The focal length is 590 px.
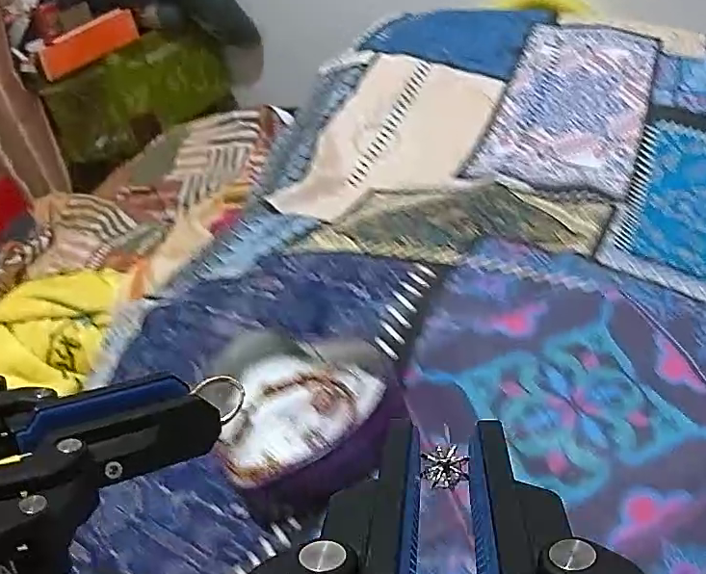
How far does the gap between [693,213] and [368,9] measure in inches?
50.65

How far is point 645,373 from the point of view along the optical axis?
273mm

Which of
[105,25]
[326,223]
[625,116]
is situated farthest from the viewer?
[105,25]

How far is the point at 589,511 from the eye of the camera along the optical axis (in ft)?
0.762

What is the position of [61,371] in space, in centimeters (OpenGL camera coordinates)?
(-29.2, -8.1, -53.8)

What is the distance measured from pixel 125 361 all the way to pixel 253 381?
0.434ft

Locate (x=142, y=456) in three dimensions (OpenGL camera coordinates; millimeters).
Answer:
(-59, -46, -151)

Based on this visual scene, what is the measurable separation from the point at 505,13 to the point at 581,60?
0.153m

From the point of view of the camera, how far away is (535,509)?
89 mm

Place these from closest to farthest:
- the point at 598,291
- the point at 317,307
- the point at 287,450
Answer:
the point at 287,450, the point at 598,291, the point at 317,307

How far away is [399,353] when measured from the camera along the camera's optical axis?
326 mm

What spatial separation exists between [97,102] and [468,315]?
1.555 meters

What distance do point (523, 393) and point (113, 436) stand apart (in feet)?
0.641

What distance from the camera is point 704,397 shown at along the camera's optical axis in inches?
9.87

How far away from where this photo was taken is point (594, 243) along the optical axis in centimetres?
39.4

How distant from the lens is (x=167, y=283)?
1.736 ft

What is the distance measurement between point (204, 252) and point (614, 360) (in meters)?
0.357

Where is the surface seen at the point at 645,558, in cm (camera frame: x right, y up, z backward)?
(12.2, -11.7, -21.2)

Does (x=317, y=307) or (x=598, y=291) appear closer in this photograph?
(x=598, y=291)

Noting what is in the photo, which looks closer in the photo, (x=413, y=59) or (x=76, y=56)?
(x=413, y=59)

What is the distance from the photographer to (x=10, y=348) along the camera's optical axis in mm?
539

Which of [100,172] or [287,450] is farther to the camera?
[100,172]

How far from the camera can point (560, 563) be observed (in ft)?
0.238
